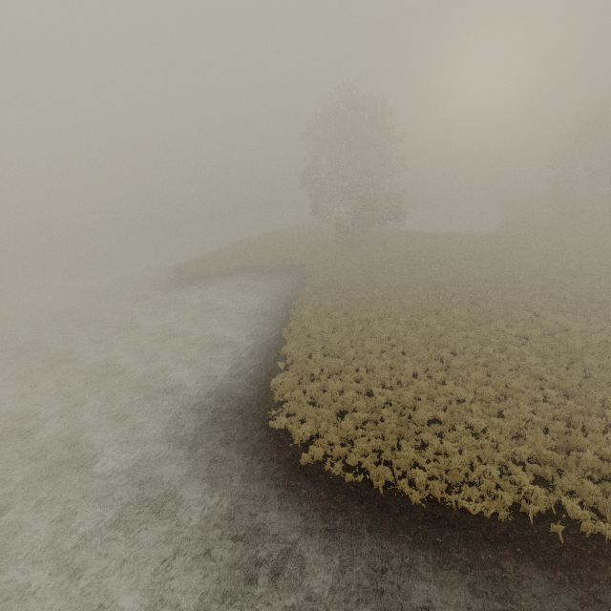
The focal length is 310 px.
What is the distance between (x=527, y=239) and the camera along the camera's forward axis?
3400cm

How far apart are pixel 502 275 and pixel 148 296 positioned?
3457 cm

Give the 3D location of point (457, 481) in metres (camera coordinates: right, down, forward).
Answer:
(5.31, 6.14, 10.66)

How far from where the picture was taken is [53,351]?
2361 centimetres

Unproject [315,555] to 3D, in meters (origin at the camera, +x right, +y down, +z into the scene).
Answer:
(0.31, 7.60, 9.30)

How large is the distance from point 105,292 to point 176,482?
103ft

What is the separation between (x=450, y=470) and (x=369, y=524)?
11.9ft

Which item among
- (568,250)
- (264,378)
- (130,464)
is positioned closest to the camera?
(130,464)

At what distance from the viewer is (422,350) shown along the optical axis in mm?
17484

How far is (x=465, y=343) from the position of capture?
17.8m

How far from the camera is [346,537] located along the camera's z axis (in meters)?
9.62

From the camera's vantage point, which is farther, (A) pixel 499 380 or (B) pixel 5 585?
(A) pixel 499 380

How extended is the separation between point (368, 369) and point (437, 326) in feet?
19.8

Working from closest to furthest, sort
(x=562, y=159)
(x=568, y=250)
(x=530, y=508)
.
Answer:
(x=530, y=508)
(x=568, y=250)
(x=562, y=159)

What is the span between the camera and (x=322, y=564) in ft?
29.8

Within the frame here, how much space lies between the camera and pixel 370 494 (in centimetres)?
1071

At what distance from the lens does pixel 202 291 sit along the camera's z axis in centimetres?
3228

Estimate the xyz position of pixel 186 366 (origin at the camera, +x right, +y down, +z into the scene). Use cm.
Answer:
(-768, 392, 1973)

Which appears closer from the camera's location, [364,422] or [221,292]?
[364,422]

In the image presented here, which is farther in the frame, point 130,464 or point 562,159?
point 562,159

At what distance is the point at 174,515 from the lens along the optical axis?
432 inches
